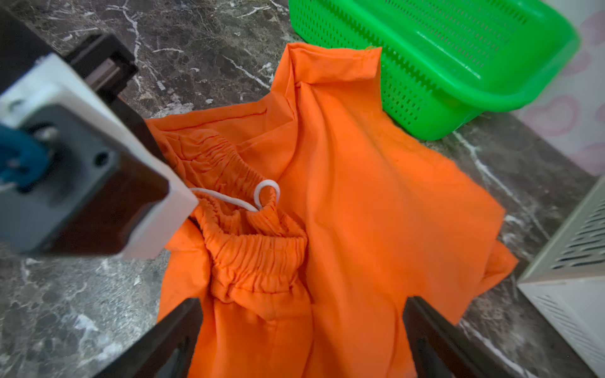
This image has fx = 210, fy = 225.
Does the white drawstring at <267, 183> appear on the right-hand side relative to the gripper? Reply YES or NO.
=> NO
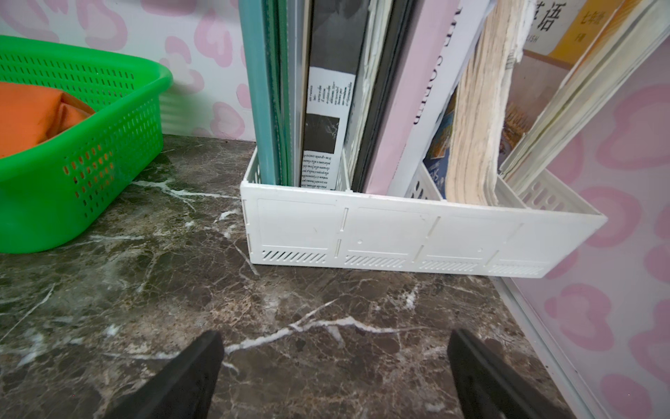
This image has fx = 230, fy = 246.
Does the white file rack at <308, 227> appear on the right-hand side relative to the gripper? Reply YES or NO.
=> NO
